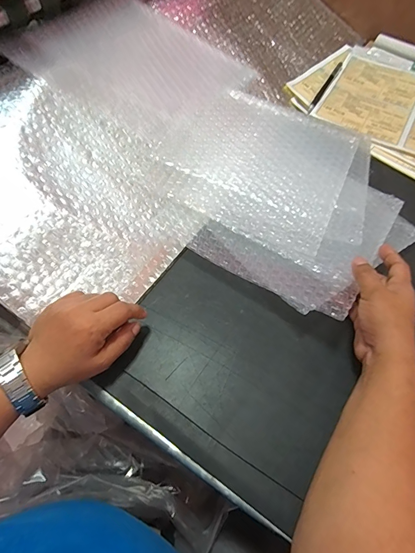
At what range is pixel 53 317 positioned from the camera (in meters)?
0.348

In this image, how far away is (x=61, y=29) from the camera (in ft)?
1.583

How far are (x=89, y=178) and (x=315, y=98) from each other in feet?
1.355

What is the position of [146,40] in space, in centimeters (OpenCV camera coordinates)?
(-8.8, -34.0, 52.1)

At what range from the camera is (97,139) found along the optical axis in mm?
472

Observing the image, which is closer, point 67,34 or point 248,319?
point 248,319

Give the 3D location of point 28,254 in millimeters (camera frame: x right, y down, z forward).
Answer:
(-194, -23, 392)

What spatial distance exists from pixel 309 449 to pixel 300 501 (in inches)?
1.72

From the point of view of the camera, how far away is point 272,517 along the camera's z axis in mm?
313

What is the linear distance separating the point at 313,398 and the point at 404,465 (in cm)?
10.3

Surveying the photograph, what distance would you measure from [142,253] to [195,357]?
0.460 ft

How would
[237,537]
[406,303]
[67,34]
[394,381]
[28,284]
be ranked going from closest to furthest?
[394,381]
[406,303]
[28,284]
[237,537]
[67,34]

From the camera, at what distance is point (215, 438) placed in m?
0.351

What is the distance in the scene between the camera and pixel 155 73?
0.522 m

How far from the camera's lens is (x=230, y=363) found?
387 mm

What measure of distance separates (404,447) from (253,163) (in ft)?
1.185

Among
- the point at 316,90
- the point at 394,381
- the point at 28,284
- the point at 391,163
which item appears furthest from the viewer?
the point at 316,90

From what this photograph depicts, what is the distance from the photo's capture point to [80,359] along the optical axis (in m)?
0.335

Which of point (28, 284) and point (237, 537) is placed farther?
point (237, 537)

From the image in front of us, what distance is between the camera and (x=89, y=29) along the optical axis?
498mm

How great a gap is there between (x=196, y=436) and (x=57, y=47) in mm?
507

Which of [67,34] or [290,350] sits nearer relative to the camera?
[290,350]

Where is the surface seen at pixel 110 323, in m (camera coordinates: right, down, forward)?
(-0.092, 0.045, 0.342)
